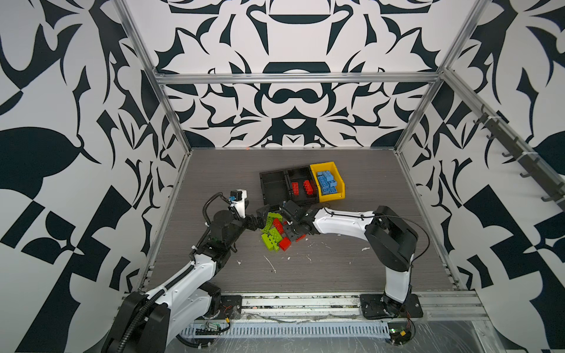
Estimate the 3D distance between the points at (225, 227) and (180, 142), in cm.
76.4
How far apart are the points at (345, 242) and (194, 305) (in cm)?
58.7
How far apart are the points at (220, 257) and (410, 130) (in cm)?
110.8
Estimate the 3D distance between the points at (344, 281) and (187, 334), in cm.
55.0
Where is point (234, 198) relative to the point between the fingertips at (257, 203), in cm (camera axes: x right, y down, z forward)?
-6.0, -3.5, -12.1
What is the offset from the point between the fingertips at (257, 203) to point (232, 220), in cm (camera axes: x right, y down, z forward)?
-5.1, 2.2, -19.3
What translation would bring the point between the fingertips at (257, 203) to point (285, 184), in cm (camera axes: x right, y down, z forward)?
10.4, -6.5, 16.9
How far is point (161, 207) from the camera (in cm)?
101.6
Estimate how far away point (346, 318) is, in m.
0.737
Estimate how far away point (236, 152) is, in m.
1.226
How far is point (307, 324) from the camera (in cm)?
72.8
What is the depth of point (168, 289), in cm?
47.1
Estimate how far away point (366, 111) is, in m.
1.119
